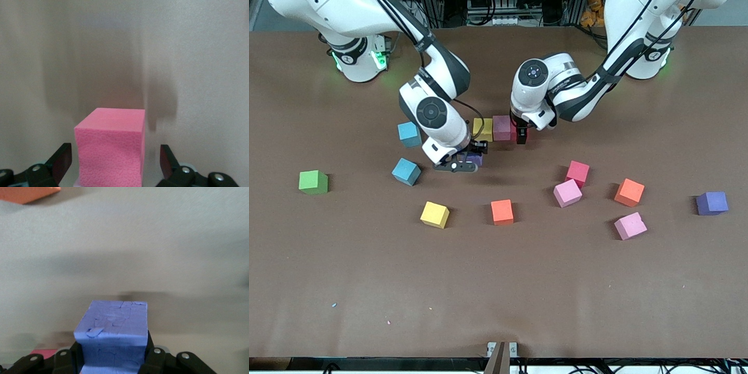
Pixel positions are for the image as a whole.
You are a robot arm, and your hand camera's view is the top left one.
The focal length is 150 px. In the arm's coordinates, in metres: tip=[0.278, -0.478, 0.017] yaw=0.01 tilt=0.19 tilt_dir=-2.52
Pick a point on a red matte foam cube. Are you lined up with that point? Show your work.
Red matte foam cube: pixel (111, 152)
Spot straight below the gripper: (116, 152)
Offset right in the image ≈ 0.004 m
Offset up in the image ≈ 0.021 m
Image right, in the arm's axes = (cos(yaw), sin(yaw)) = (cos(0.01), sin(0.01)) = (1.000, 0.010)
Image up, in the arm's axes = (-sin(yaw), cos(yaw)) = (-0.010, 1.000)
Move = offset right × image right + offset up × image up = 0.004 × (1.000, 0.010) + 0.021 × (-0.010, 1.000) = (0.004, 0.021) m
Target = tip + move = (0.278, -0.478) + (0.004, 0.021) = (0.282, -0.457) m
Length of the move = √(0.004² + 0.021²) = 0.021 m
Lined up (within 0.02 m)? 0.021 ≥ 0.02, so no
